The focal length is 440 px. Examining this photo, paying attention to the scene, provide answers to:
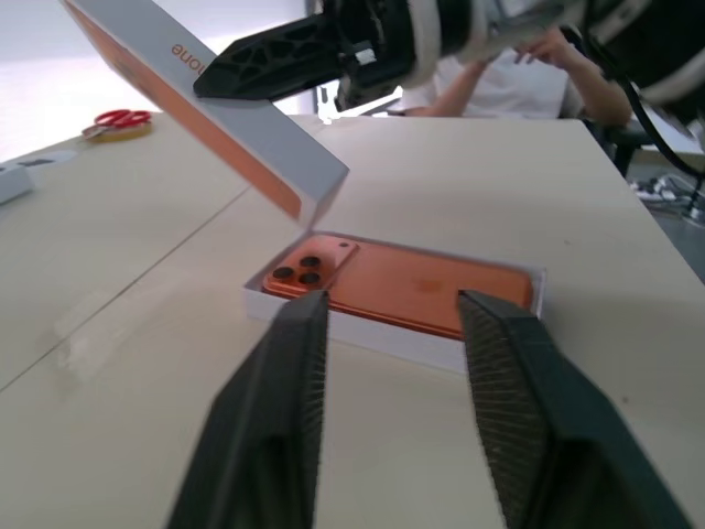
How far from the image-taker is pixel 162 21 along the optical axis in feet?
0.703

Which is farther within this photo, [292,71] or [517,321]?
[292,71]

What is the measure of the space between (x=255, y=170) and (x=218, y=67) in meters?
0.053

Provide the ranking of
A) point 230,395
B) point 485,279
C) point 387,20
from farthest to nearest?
point 485,279
point 387,20
point 230,395

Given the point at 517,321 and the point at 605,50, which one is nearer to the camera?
the point at 517,321

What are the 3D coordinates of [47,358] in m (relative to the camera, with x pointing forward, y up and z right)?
(0.259, -0.056, -0.186)

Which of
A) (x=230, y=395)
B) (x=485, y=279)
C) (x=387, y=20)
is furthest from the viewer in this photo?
(x=485, y=279)

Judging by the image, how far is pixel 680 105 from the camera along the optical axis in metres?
0.219

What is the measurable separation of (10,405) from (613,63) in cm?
36.7

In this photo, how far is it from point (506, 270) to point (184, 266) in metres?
0.242

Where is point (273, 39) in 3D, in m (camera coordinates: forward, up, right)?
(0.205, 0.108, -0.038)

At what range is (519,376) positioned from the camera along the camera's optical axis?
0.219 ft

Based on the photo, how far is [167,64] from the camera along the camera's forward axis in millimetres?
212

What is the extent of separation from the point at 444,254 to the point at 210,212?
247mm

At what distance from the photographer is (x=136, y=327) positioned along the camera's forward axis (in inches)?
11.02

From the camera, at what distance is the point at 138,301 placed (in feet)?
1.003

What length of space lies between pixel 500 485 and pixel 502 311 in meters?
0.031

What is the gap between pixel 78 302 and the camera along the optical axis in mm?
308

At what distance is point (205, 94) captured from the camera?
0.681 ft

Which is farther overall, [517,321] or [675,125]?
[675,125]

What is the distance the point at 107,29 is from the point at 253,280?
0.158m

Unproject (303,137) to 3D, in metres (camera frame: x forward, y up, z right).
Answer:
(0.225, 0.067, -0.026)

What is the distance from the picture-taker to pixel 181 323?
28.2cm
